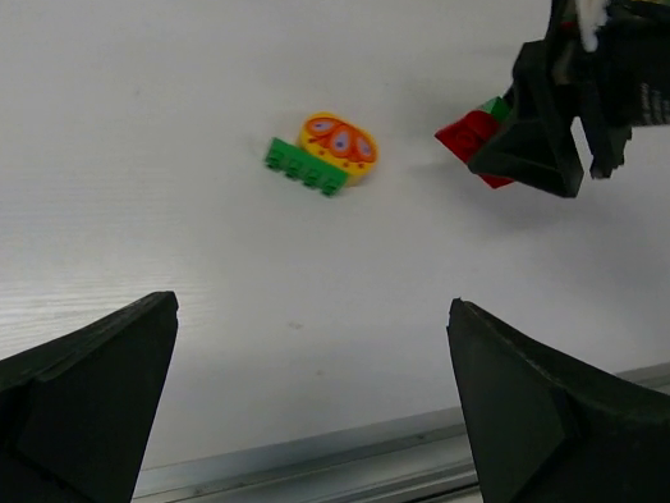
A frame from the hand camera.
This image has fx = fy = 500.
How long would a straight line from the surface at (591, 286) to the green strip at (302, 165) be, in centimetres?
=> About 29 cm apart.
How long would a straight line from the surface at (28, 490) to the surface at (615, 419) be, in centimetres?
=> About 9 cm apart.
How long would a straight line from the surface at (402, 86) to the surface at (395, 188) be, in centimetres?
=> About 9 cm apart.
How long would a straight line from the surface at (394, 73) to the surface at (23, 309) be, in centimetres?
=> About 34 cm apart.
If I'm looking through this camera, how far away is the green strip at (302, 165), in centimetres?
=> Estimated at 38 cm.
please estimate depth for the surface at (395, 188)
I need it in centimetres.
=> It's 42 cm away.
